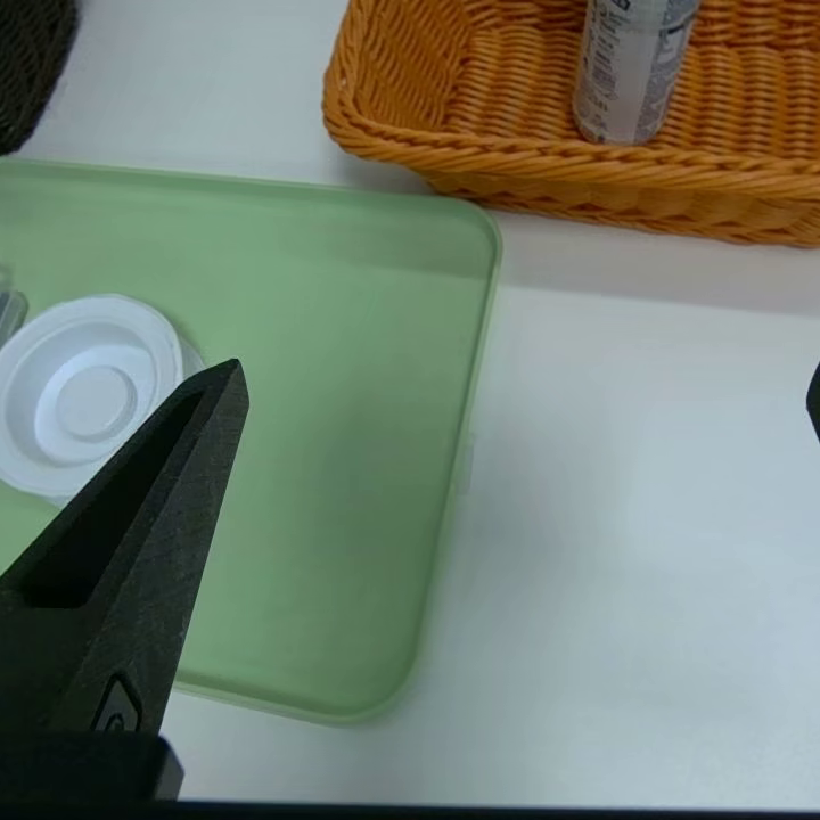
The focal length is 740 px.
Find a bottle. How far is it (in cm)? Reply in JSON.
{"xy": [634, 35], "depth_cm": 32.8}
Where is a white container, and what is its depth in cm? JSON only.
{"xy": [98, 360], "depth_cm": 37.9}
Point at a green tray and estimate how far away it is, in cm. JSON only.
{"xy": [326, 283], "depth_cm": 40.5}
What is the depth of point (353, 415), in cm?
37.3
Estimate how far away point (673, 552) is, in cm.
33.1
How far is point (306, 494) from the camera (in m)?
0.359
